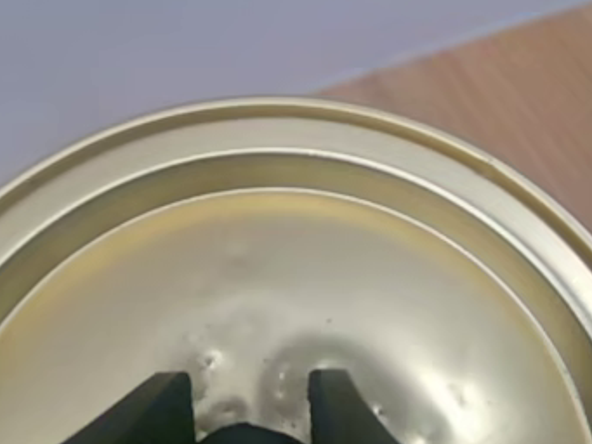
Query: what is distance of the spot at (x=460, y=6) to the camera
Report lengths in inches. A rough figure will do.
Result: ~13 inches.
Query: Distance of the spot at (x=9, y=163) from the lens? Report lengths in inches. A rough figure will do.
Result: ~12 inches.
Query: Tell me if the lid seen at (x=271, y=316) is beyond 12 inches from the camera. Return a boolean.
Result: False
Query: Which is farther from the spot the photo was taken from, the spot at (x=37, y=71) or the spot at (x=452, y=391)?
Result: The spot at (x=37, y=71).
Query: How far does the camera sit from the spot at (x=4, y=7)? Report lengths in inches. A rough figure will do.
Result: ~9 inches.
Query: does the spot at (x=143, y=321) exceed 3.1 inches in distance from the camera
Return a boolean.
Result: True
